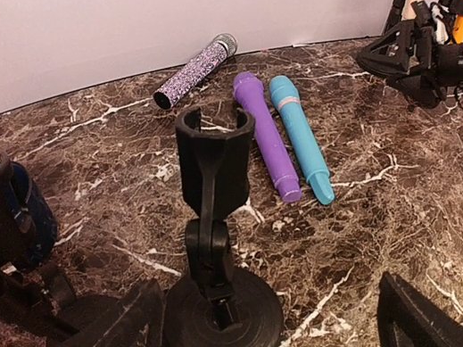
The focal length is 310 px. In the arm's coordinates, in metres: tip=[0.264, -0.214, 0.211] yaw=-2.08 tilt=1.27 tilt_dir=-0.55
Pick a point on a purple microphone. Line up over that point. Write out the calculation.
Purple microphone: pixel (248, 87)
Where the gripper would land: below the image
Offset right in the image ≈ -0.007 m
Offset up in the image ≈ 0.357 m
Image right, in the arm's axes = (cos(yaw), sin(yaw)) = (cos(-2.08), sin(-2.08)) = (-0.487, -0.873)
Image up, in the arm's axes = (-sin(yaw), cos(yaw)) = (0.873, -0.487)
Move = offset right × image right + offset up × image up = -0.007 × (-0.487, -0.873) + 0.357 × (0.873, -0.487) = (0.315, -0.168) m
New position = tip + move = (0.264, -0.214) + (0.315, -0.168) = (0.579, -0.382) m
Length of the move = √(0.315² + (-0.168)²) = 0.357 m
Lined up to begin with (within 0.02 m)? 0.357 ≥ 0.02, so no
